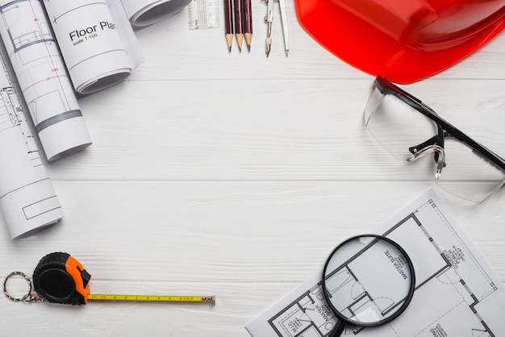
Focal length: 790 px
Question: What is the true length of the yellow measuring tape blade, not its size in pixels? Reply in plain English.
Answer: At full length, the yellow measuring tape blade measures close to 11.0 cm.

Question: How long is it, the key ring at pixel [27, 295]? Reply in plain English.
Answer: The real-world length of the key ring at pixel [27, 295] comes to approximately 3.7 cm.

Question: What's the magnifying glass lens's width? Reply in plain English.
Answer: Edge to edge, the magnifying glass lens spans 8.0 cm.

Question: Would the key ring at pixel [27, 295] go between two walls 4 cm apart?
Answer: Yep

